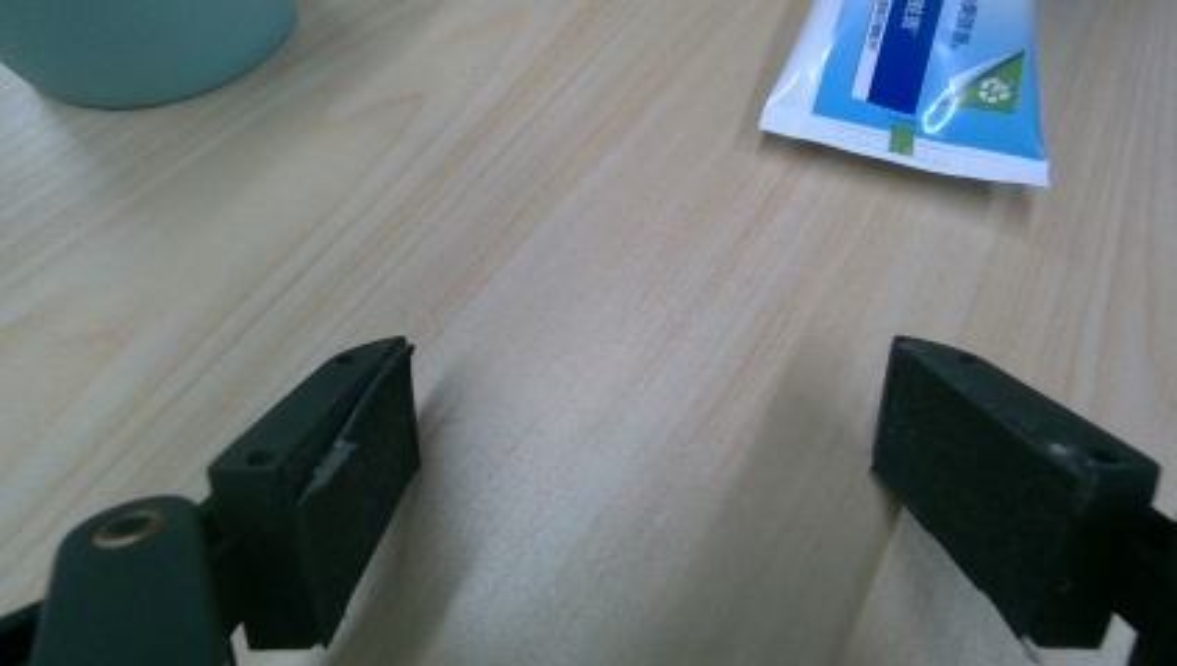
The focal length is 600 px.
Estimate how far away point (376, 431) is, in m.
0.075
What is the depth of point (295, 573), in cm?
6.0
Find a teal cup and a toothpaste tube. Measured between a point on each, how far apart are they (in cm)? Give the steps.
Teal cup: at (112, 54), depth: about 12.9 cm
Toothpaste tube: at (906, 90), depth: about 13.4 cm
Gap across the image: about 17.5 cm
Depth gap = 13.4 - 12.9 = 0.5 cm
Straight-line distance = sqrt(gap across the image^2 + depth gap^2) = sqrt(17.5^2 + 0.5^2) = 17.5 cm
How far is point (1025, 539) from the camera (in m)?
0.064
